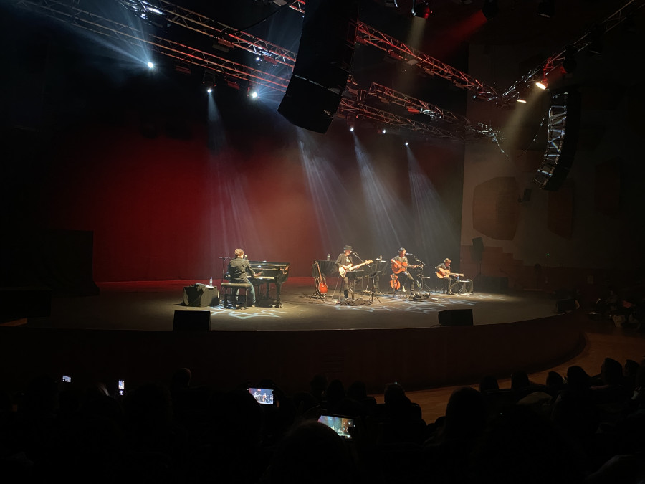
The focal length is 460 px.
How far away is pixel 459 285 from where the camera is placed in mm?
13852

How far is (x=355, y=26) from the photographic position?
226 inches

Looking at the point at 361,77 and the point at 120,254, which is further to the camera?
the point at 361,77

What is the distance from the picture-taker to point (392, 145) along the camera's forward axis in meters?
16.8

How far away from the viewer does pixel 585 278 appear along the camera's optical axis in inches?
543

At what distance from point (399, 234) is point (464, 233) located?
236cm

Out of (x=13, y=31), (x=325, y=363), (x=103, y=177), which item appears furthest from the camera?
(x=103, y=177)

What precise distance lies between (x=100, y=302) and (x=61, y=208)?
322 cm

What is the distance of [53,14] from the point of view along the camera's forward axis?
934 cm

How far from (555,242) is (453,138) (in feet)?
15.6

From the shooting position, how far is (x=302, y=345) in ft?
19.1

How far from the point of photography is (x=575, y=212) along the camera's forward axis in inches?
558

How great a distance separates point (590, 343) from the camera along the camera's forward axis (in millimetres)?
9438

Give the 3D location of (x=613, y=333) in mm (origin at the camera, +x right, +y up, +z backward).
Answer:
(6600, -2078, -10422)

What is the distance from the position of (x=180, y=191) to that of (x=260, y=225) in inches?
106

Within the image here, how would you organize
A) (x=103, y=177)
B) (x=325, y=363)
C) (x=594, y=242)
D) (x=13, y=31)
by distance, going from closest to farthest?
(x=325, y=363)
(x=13, y=31)
(x=103, y=177)
(x=594, y=242)

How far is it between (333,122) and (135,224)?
7.05m

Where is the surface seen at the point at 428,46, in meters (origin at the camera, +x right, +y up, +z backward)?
(3.18, 5.86, -13.84)

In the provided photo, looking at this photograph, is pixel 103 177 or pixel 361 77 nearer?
pixel 103 177

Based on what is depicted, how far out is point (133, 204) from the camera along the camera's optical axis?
1179 cm

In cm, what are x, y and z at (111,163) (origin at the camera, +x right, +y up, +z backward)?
(-523, 194, -1141)

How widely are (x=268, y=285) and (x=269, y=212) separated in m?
4.94

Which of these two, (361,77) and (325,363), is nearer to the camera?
(325,363)
